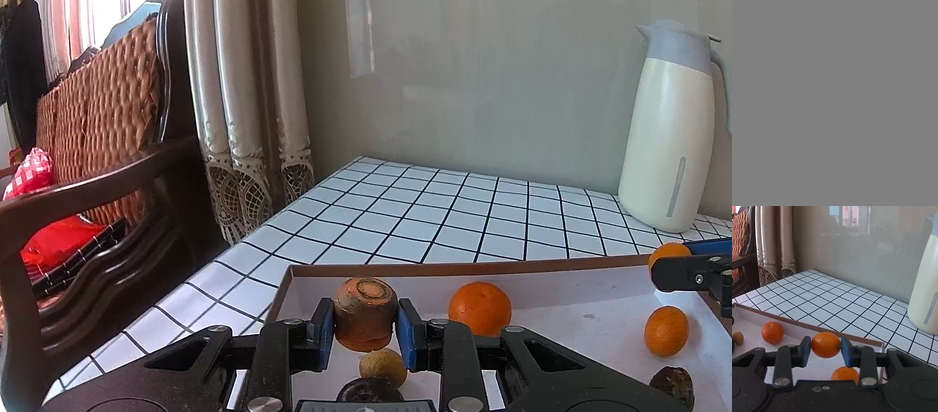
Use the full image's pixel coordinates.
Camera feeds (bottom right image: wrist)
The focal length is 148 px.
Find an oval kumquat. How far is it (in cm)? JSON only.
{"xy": [826, 345], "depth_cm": 12.9}
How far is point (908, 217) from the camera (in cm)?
31.0
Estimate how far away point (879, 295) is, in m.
0.446
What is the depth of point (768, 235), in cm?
55.5
